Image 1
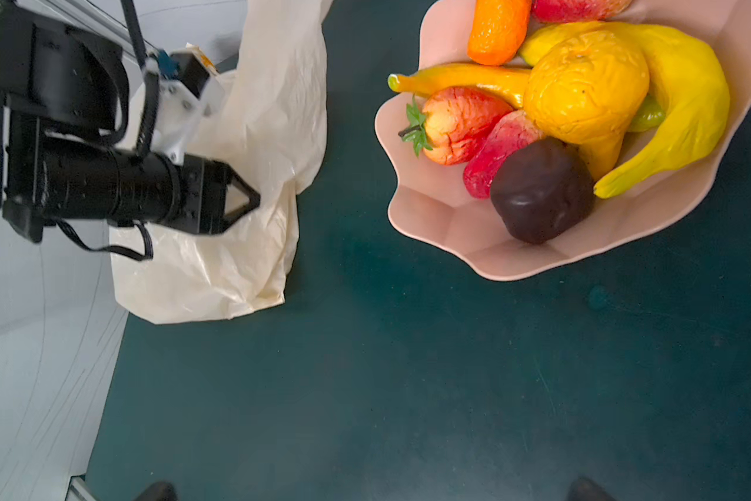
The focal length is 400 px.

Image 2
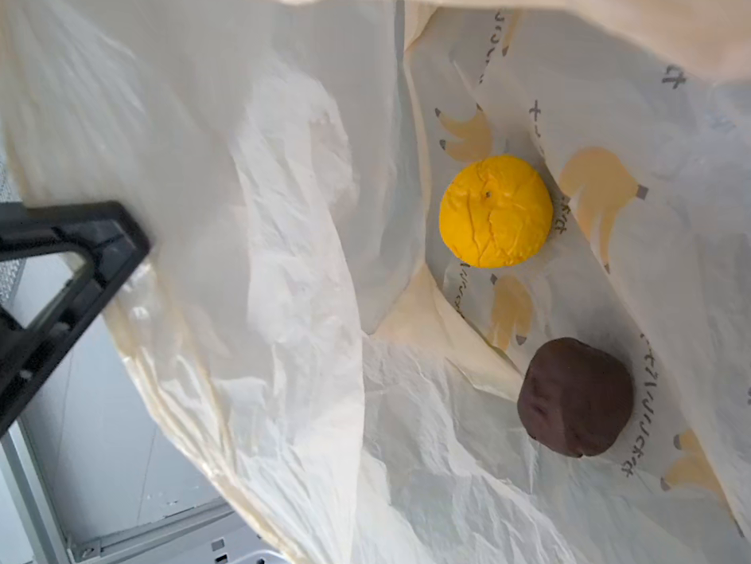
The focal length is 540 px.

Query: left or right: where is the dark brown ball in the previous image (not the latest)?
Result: right
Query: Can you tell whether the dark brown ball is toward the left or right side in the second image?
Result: right
